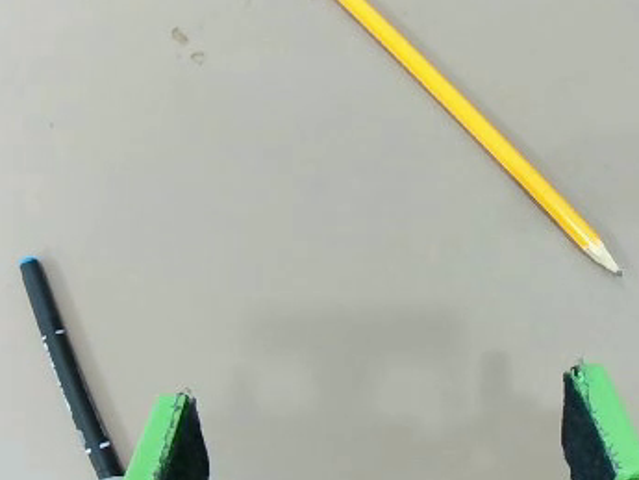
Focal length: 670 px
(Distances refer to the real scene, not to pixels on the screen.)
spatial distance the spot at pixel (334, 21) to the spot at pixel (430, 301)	5 inches
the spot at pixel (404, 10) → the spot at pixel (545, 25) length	2 inches
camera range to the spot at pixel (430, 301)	10 inches
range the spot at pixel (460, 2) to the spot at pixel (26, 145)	8 inches
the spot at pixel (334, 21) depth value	10 inches
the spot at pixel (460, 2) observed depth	10 inches
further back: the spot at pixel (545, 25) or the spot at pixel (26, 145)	The spot at pixel (26, 145)
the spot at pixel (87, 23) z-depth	11 inches
